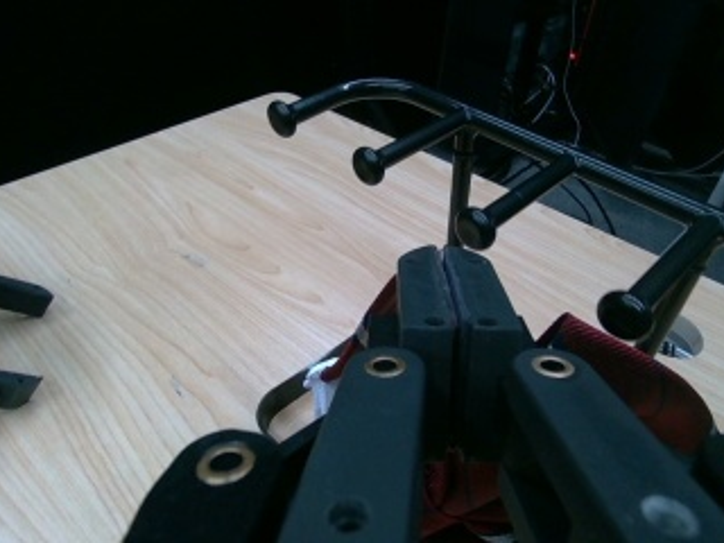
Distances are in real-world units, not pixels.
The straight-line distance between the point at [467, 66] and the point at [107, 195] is 114.5 centimeters.
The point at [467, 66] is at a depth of 136.4 centimeters.
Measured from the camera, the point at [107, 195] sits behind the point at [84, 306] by 11.2 centimeters.
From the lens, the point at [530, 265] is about 40.0 centimeters away.
